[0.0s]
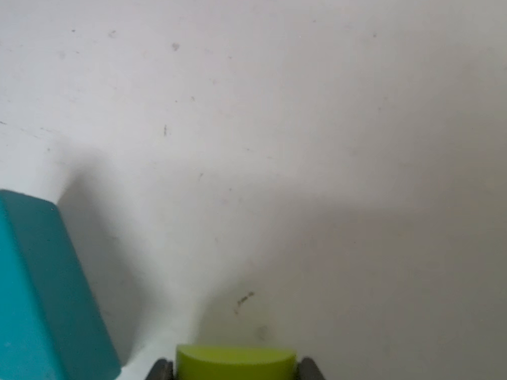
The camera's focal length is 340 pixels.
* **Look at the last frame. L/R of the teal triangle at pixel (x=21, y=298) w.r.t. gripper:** left
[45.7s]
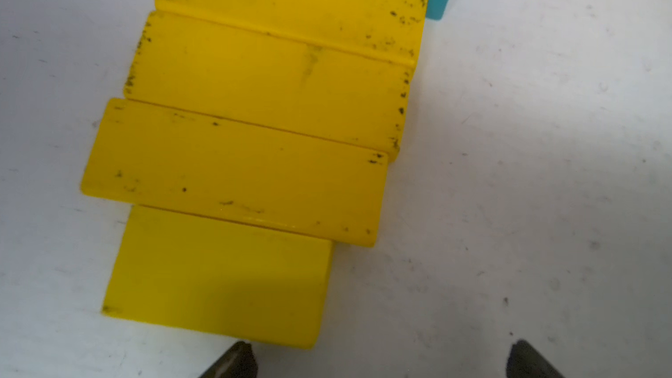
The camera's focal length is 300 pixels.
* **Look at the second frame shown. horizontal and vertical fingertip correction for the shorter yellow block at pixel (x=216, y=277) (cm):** 4.9 left and 2.7 up
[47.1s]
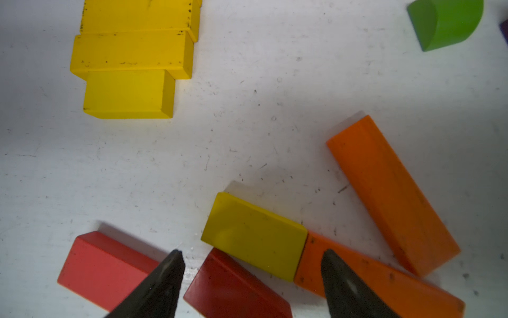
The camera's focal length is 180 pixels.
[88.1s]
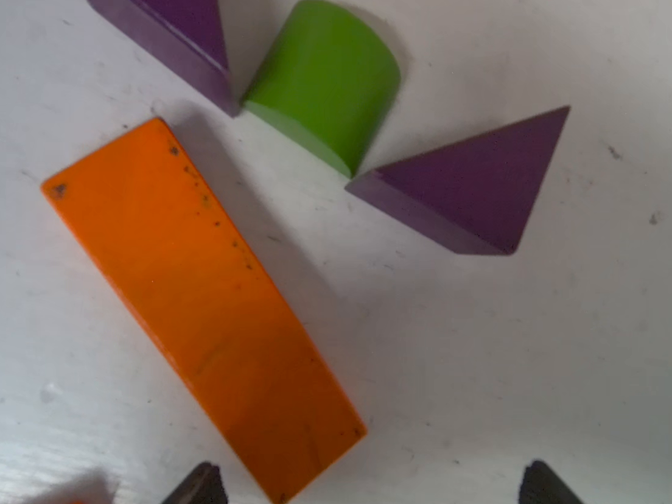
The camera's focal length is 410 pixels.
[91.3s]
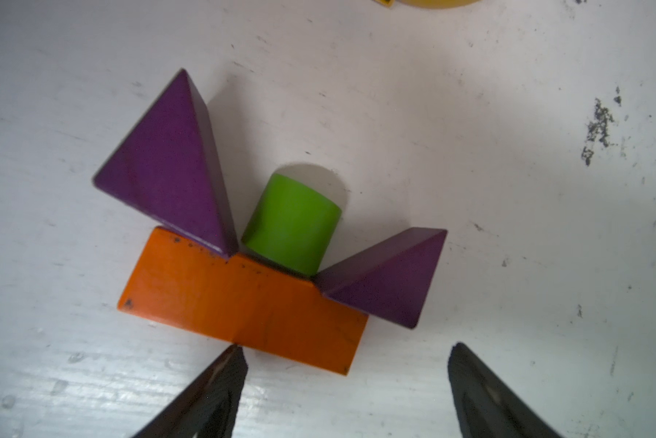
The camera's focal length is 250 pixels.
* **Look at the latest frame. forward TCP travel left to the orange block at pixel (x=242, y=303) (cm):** 0.6
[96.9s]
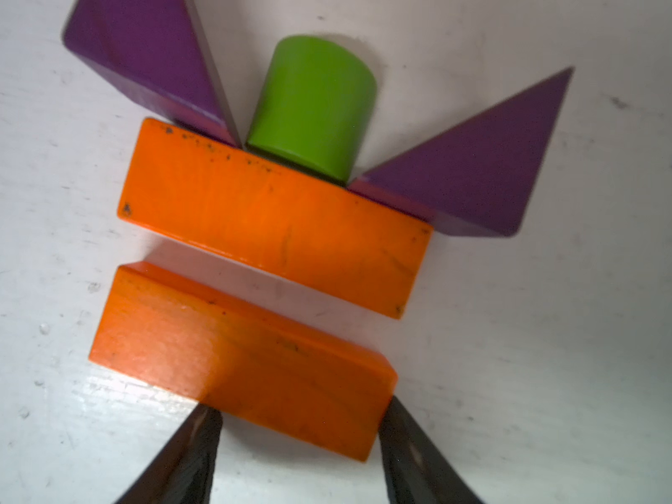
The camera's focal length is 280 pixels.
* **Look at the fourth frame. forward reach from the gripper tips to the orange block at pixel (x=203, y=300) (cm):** 1.8
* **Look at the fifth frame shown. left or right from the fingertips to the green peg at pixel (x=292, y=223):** left
